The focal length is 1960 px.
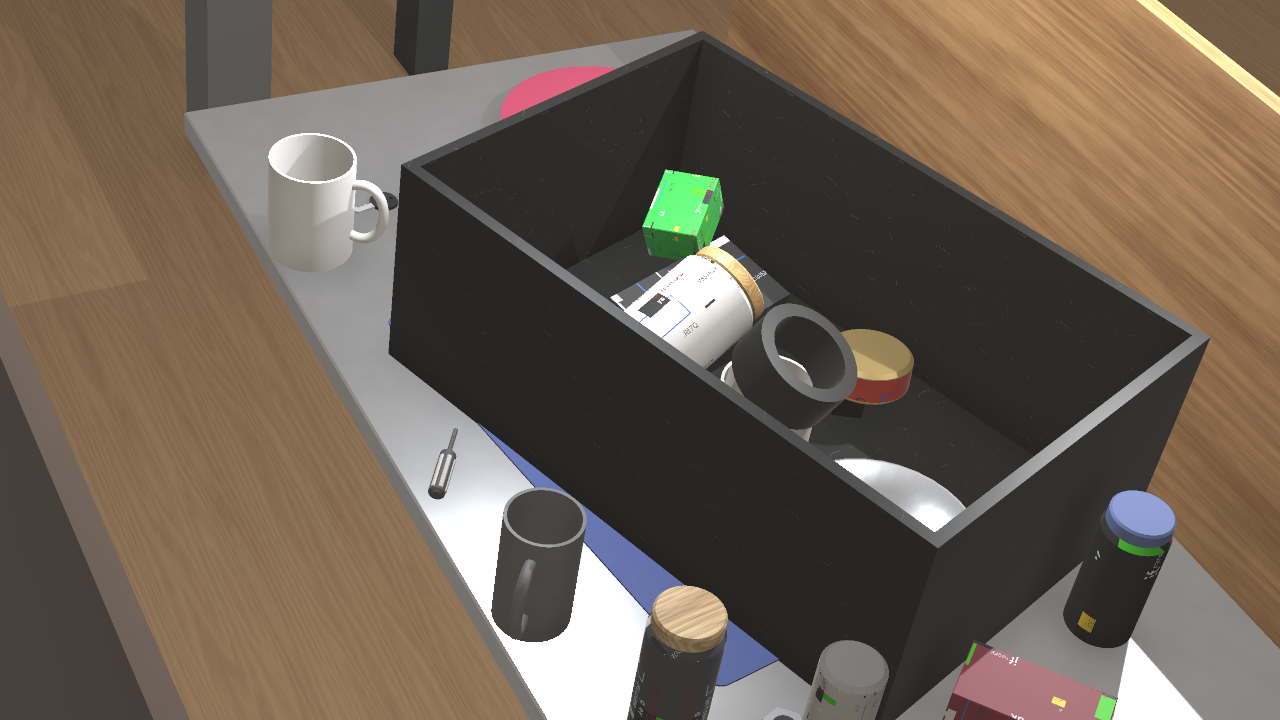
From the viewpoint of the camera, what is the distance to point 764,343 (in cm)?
170.5

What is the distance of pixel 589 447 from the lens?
5.589 ft

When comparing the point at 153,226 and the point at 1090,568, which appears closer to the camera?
the point at 1090,568

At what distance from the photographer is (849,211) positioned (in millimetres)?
1916

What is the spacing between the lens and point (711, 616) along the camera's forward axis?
146.6cm

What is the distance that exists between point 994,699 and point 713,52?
2.426 ft

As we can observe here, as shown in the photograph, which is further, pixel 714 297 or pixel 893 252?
pixel 893 252

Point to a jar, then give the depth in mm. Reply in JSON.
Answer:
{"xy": [679, 656], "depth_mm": 1456}

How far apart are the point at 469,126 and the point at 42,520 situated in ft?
2.94

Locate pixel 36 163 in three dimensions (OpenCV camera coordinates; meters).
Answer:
(-1.016, -0.331, 3.301)

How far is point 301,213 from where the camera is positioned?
6.234 ft

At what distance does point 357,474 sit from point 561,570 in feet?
4.32

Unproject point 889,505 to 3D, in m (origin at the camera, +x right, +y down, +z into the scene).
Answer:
(0.188, 0.110, 1.478)

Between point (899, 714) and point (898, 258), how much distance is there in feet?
1.59

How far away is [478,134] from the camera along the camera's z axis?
1.78 m

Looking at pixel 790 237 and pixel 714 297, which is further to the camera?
pixel 790 237

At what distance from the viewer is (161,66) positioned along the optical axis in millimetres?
3571

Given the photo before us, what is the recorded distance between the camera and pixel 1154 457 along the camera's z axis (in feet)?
5.81
